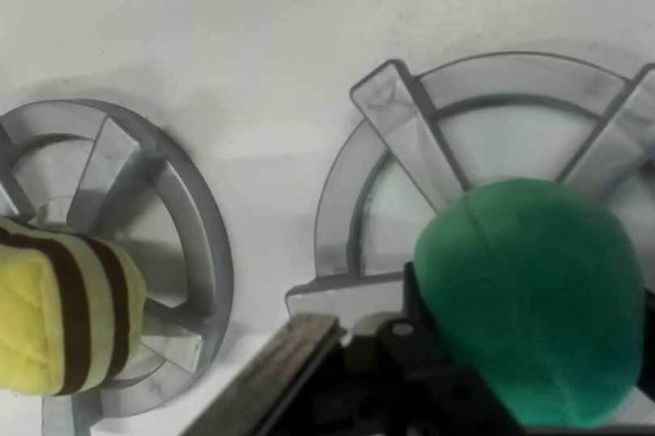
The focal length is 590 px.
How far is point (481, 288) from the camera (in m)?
0.142
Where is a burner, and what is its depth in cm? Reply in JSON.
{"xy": [68, 164], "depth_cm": 24.9}
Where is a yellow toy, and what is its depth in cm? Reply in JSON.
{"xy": [22, 295], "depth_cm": 18.6}
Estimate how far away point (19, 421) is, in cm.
28.7
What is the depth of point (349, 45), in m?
0.213
